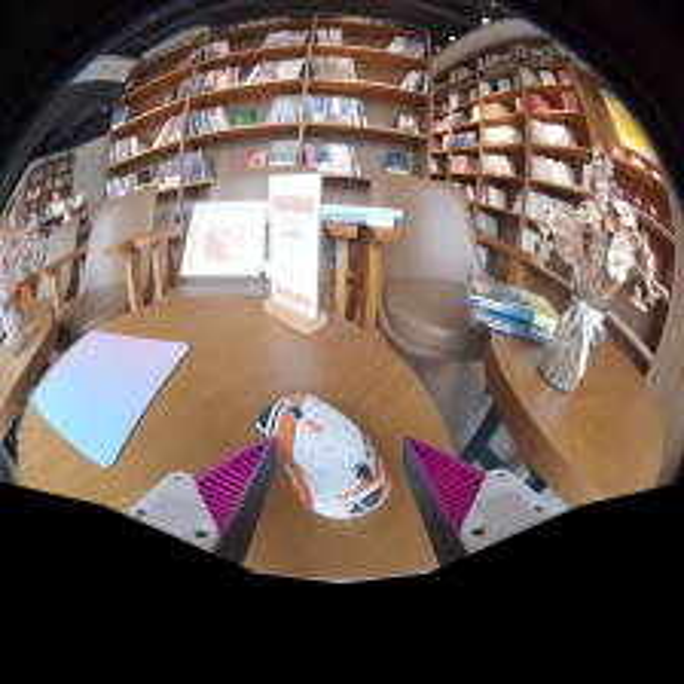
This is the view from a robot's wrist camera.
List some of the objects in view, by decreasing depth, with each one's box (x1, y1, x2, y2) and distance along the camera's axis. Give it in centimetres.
1. book: [476, 211, 498, 238]; 227.6 cm
2. book: [385, 153, 412, 174]; 155.6 cm
3. book: [247, 150, 269, 168]; 155.2 cm
4. framed picture: [397, 110, 418, 134]; 132.8 cm
5. beige leather chair: [156, 165, 333, 311]; 82.9 cm
6. framed picture: [180, 202, 269, 278]; 80.5 cm
7. beige leather chair: [373, 171, 489, 360]; 79.1 cm
8. book: [467, 275, 559, 333]; 43.4 cm
9. white menu sign: [269, 174, 321, 318]; 30.4 cm

